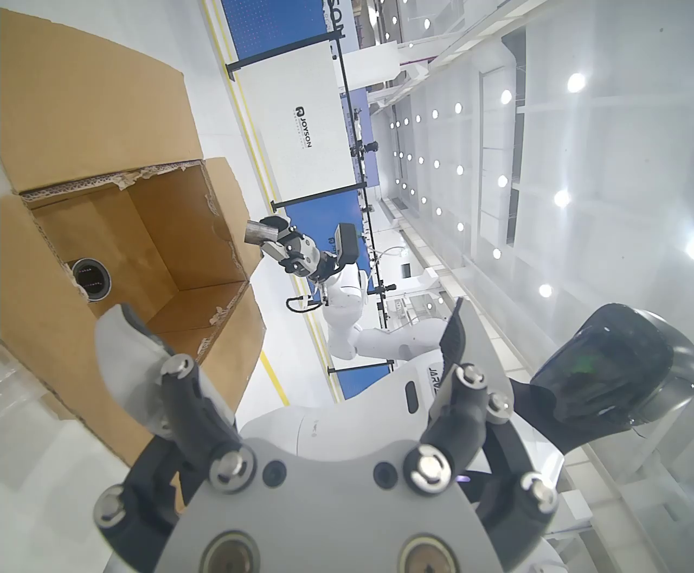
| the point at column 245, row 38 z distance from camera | 7.5 feet. |
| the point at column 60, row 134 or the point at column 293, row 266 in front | The point at column 60, row 134. |
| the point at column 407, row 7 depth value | 17.2 feet. |
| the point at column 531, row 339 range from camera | 16.8 feet. |
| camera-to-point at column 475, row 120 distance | 18.4 feet. |
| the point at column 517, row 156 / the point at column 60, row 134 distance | 21.9 feet. |
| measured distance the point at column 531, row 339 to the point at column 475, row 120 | 16.0 feet. |
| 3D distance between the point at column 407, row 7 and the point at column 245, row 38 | 18.0 feet. |
